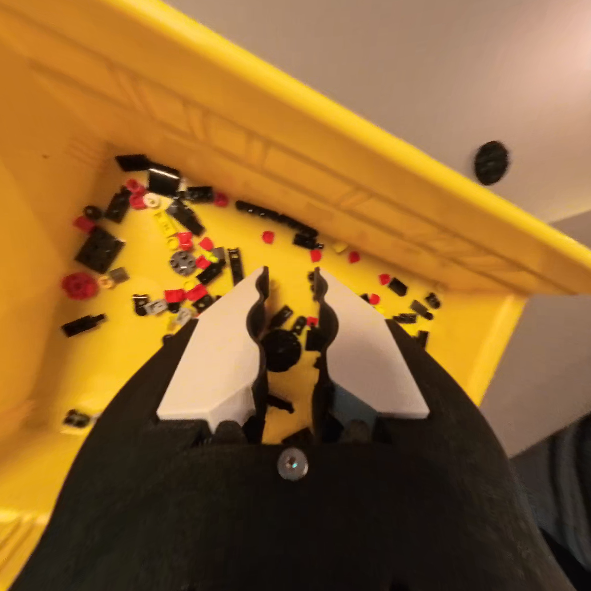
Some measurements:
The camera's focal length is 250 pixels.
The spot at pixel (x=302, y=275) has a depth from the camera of 7.1 in.
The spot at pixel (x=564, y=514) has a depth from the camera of 12.5 in.
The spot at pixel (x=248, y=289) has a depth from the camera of 4.4 in.
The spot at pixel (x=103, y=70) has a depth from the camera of 3.3 in.
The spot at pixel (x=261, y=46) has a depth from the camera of 6.1 in.
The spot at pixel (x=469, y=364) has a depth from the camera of 6.9 in.
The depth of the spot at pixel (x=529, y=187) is 8.4 in.
